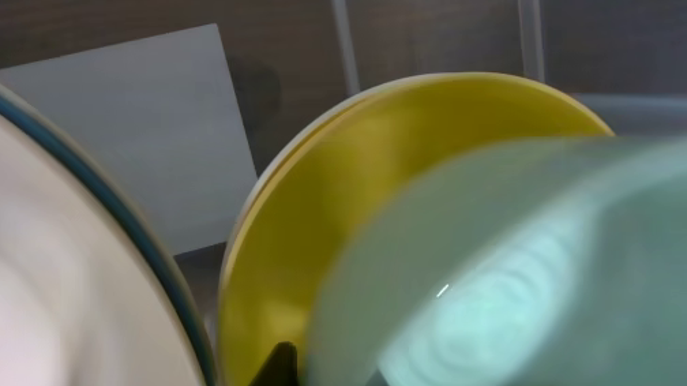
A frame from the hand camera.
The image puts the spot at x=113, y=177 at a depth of 14 cm.
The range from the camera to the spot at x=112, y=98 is 14 cm.
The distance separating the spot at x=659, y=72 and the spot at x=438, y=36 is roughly 10 cm.
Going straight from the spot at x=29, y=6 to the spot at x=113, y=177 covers 6 cm.
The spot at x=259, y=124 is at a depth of 15 cm.
